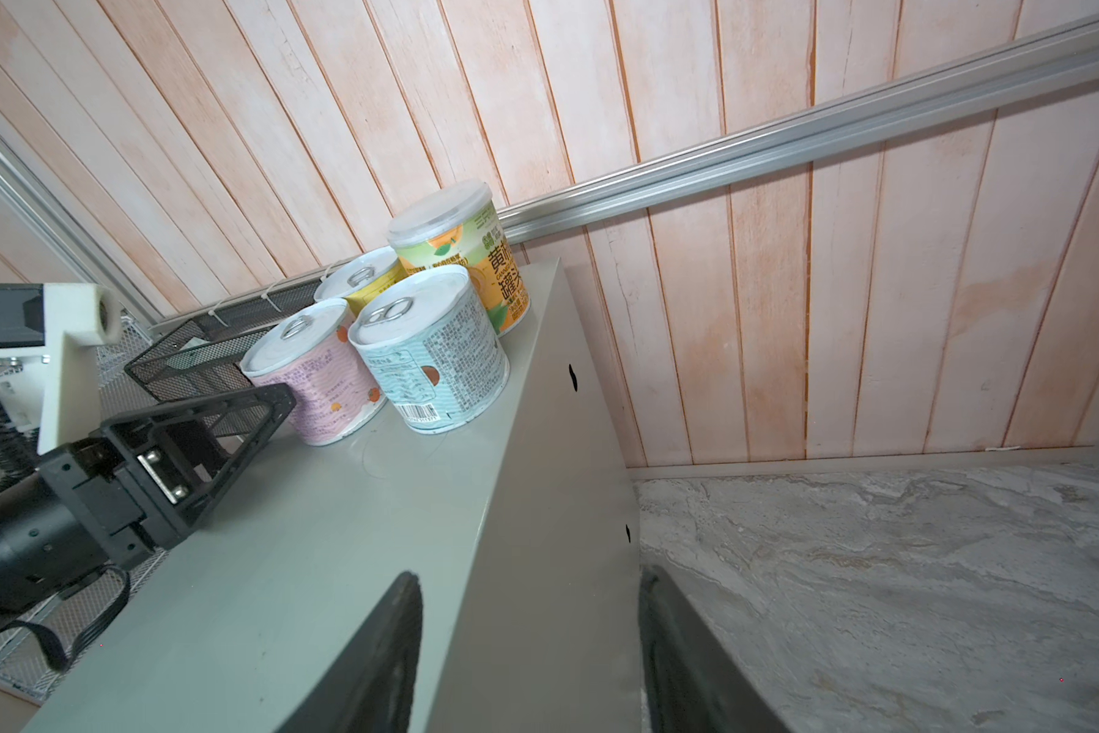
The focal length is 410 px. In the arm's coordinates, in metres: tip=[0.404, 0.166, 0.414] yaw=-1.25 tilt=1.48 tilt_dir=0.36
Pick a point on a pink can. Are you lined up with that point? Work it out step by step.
Pink can: pixel (303, 354)
Where the gripper would land if it went straight down: (581, 690)
Error right in the picture ~ -0.130 m
Error up in the picture ~ 0.154 m
Picture right, in the arm's axes = (cos(yaw), sin(yaw)) = (cos(-1.25), sin(-1.25)) = (0.315, -0.949)
Picture up, in the arm's axes = (-sin(yaw), cos(yaw)) = (0.949, 0.315)
Move = error right * picture right + error up * picture up = -0.130 * (0.315, -0.949) + 0.154 * (0.949, 0.315) = (0.105, 0.172) m
Target = tip + move = (0.404, 0.166) + (0.105, 0.172) = (0.509, 0.338) m
Length of the move = sqrt(0.105**2 + 0.172**2) = 0.202 m
Lined up (within 0.02 m)? 0.202 >= 0.02, so no
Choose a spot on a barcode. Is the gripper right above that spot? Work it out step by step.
Barcode: pixel (418, 413)
Where the gripper would land if it went straight down: (581, 690)
Error right in the picture ~ -0.073 m
Error up in the picture ~ 0.129 m
Picture right, in the arm's axes = (cos(yaw), sin(yaw)) = (cos(-1.25), sin(-1.25)) = (0.315, -0.949)
Picture up, in the arm's axes = (-sin(yaw), cos(yaw)) = (0.949, 0.315)
Move = error right * picture right + error up * picture up = -0.073 * (0.315, -0.949) + 0.129 * (0.949, 0.315) = (0.099, 0.110) m
Target = tip + move = (0.404, 0.166) + (0.099, 0.110) = (0.503, 0.276) m
Length of the move = sqrt(0.099**2 + 0.110**2) = 0.148 m
Lined up (within 0.02 m)? 0.148 >= 0.02, so no
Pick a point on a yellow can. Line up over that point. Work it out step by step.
Yellow can: pixel (446, 229)
Where the gripper would land if it went straight down: (581, 690)
Error right in the picture ~ -0.032 m
Error up in the picture ~ 0.197 m
Picture right, in the arm's axes = (cos(yaw), sin(yaw)) = (cos(-1.25), sin(-1.25)) = (0.315, -0.949)
Picture up, in the arm's axes = (-sin(yaw), cos(yaw)) = (0.949, 0.315)
Move = error right * picture right + error up * picture up = -0.032 * (0.315, -0.949) + 0.197 * (0.949, 0.315) = (0.177, 0.092) m
Target = tip + move = (0.404, 0.166) + (0.177, 0.092) = (0.581, 0.258) m
Length of the move = sqrt(0.177**2 + 0.092**2) = 0.199 m
Already lined up (within 0.02 m)? 0.199 >= 0.02, so no
